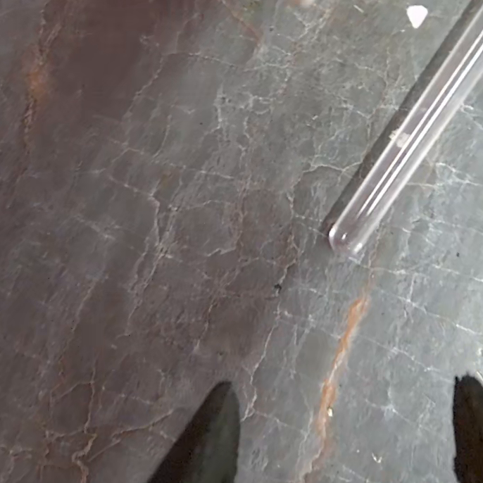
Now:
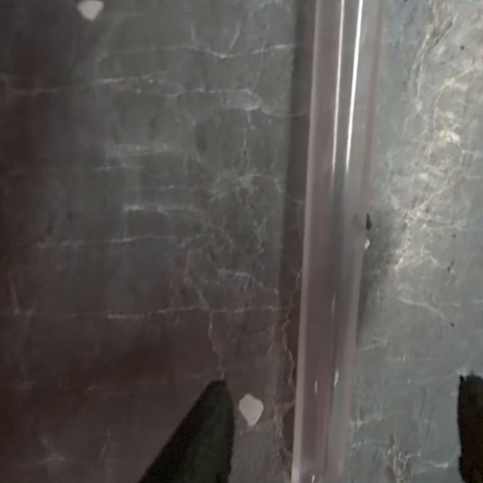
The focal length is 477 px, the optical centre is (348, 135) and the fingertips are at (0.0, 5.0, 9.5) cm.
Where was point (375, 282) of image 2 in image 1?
out of view
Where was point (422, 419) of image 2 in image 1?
out of view
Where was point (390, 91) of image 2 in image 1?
out of view
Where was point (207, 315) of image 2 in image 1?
out of view
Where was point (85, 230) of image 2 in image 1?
[463, 266]
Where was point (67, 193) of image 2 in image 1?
[461, 242]
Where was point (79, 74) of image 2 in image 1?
out of view
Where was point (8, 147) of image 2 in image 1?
[440, 206]
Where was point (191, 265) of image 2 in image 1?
out of view
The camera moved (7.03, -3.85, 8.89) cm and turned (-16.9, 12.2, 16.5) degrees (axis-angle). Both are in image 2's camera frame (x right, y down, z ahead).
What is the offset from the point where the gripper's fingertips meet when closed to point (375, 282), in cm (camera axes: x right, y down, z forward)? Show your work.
Same point in image 1: out of view, so can't triangulate
Depth by eye ≈ 12.6 cm
Right of the camera ≈ 0.7 cm
Down from the camera ≈ 3.6 cm
From the fingertips = (right, down, depth) − fingertips = (0.7, 3.6, 12.6) − (0.0, 5.0, 9.5) = (0.7, -1.4, 3.1) cm
Is that point where the fingertips would close? no
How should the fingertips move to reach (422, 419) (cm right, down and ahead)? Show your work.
Same point in image 1: out of view, so can't triangulate
Depth by eye ≈ 13.7 cm
Right of the camera ≈ 2.1 cm
Down from the camera ≈ 7.7 cm
From the fingertips = (right, down, depth) − fingertips = (2.1, 7.7, 13.7) − (0.0, 5.0, 9.5) = (2.1, 2.7, 4.2) cm
Is that point where the fingertips would close? no
